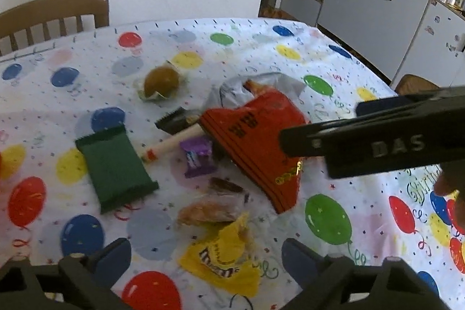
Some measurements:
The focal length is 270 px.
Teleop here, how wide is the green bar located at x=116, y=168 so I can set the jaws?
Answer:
Maybe 4.8 cm.
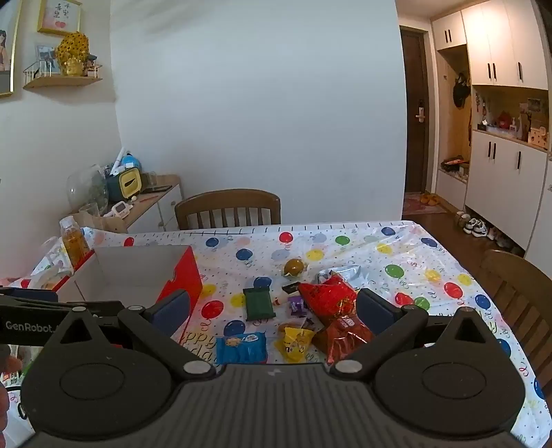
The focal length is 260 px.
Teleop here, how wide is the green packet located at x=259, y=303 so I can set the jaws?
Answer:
Maybe 4.9 cm.
